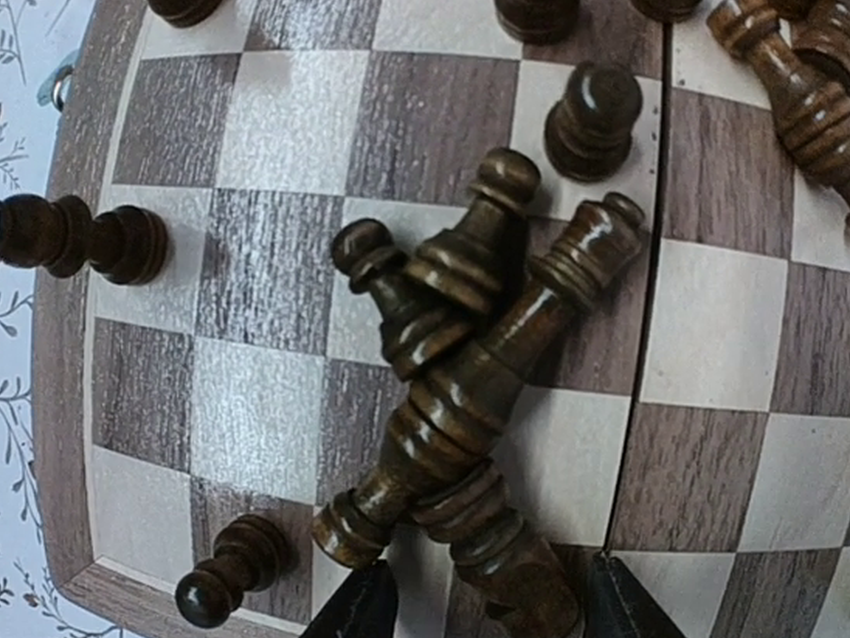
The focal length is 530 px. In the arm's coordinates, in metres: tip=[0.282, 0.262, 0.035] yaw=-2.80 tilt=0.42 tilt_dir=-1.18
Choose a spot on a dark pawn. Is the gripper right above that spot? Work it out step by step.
Dark pawn: at (590, 126)
Going straight down, the gripper lands at: (487, 583)
Gap right in the image ≈ 0.017 m
Gap up in the image ≈ 0.079 m
Image right, in the arm's axes = (cos(yaw), sin(yaw)) = (cos(-2.80), sin(-2.80)) = (-0.942, -0.335)
Image up, in the arm's axes = (-sin(yaw), cos(yaw)) = (0.335, -0.942)
Move = gap right × image right + gap up × image up = 0.017 × (-0.942, -0.335) + 0.079 × (0.335, -0.942) = (0.010, -0.080) m
Target = tip + move = (0.282, 0.262) + (0.010, -0.080) = (0.292, 0.182) m
Distance to move = √(0.010² + (-0.080)²) = 0.081 m
Lined up (within 0.02 m)? 0.081 ≥ 0.02, so no
